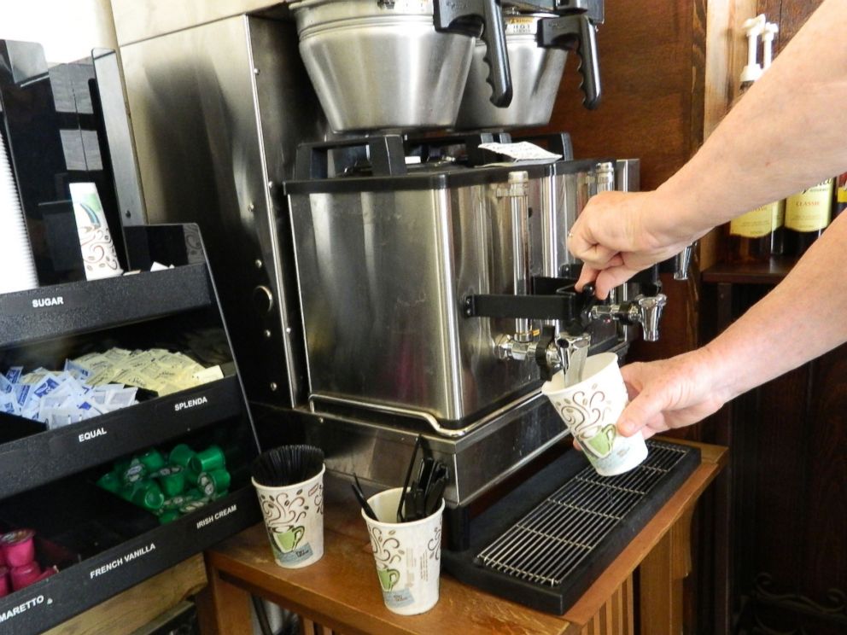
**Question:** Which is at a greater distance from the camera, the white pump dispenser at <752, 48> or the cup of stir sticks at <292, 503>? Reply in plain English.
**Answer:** The white pump dispenser is deeper.

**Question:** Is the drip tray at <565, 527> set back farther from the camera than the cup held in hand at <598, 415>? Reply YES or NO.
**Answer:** YES.

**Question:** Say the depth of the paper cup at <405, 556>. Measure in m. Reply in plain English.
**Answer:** It's roughly 1.06 metres from the lens.

